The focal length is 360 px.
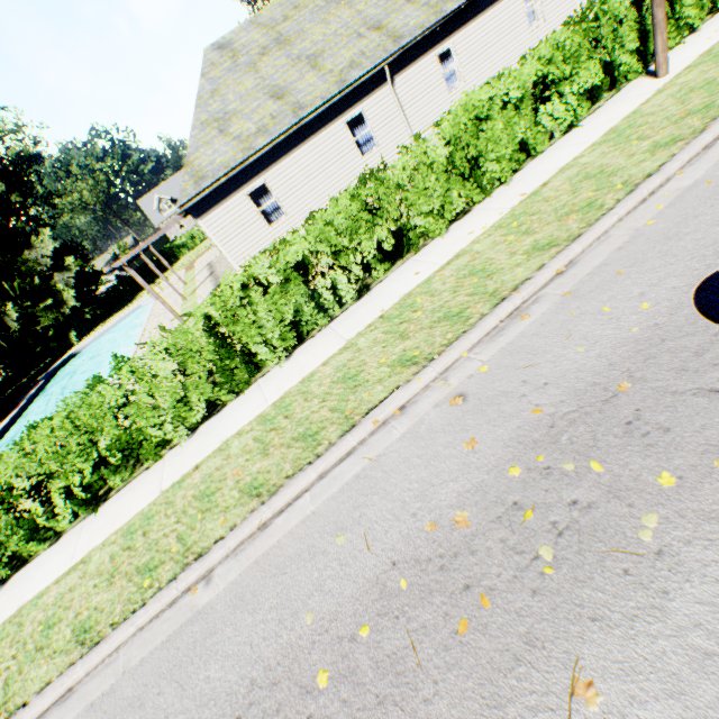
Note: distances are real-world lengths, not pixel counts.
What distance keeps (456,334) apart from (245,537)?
3712 millimetres

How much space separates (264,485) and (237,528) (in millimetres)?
572

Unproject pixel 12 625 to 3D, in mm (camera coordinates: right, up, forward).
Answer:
(-5212, -3996, 5406)

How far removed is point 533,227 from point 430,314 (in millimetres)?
2263

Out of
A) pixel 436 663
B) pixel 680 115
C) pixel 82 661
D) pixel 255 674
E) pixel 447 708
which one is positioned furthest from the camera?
pixel 680 115

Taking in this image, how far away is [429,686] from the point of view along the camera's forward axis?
2.45m

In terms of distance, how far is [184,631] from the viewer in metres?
3.84

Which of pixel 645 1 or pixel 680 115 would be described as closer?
pixel 680 115

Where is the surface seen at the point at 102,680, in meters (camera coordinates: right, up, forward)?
(-2.82, -3.52, 3.95)

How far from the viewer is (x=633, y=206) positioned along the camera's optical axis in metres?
5.03

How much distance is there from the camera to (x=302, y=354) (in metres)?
6.93

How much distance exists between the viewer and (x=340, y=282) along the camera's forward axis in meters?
7.09

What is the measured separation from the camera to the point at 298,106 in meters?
14.0

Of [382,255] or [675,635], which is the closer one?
[675,635]

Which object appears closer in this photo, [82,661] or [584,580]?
[584,580]

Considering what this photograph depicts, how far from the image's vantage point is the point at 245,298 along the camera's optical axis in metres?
6.54

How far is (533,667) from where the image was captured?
2252 mm

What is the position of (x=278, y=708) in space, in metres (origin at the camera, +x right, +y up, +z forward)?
(-0.64, -2.76, 2.84)

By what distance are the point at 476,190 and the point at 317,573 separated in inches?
292

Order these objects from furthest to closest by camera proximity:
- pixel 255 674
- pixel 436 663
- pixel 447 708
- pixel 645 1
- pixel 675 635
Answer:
pixel 645 1
pixel 255 674
pixel 436 663
pixel 447 708
pixel 675 635

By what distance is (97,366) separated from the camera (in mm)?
30516

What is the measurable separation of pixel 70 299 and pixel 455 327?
36.9 m

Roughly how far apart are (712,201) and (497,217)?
308 cm
